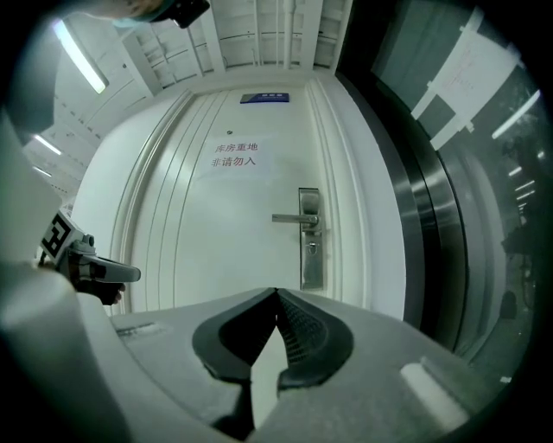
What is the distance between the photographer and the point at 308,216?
348mm

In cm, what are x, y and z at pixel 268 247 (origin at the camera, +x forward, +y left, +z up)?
(39.2, 2.6, -8.0)

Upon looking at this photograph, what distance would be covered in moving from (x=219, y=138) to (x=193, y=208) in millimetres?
351

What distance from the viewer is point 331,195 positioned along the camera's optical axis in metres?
0.398

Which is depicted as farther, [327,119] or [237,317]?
[327,119]

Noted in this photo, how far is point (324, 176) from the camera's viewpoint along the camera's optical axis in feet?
1.393

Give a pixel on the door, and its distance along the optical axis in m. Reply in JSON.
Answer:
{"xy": [216, 251], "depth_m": 0.390}

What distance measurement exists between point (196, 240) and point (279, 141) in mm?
499

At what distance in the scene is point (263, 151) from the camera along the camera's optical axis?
48.2cm

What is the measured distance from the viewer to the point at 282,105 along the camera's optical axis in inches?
22.55

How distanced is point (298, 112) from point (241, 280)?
0.788 metres

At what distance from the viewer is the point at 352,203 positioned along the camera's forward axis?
14.52 inches

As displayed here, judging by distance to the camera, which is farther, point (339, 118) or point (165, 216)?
point (339, 118)

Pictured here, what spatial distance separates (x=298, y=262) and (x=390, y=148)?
59.8cm

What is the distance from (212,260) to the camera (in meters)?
0.383

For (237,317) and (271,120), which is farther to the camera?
(271,120)

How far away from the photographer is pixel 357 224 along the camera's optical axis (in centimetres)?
35.0

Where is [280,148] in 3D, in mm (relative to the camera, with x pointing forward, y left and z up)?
(484, -14, 292)
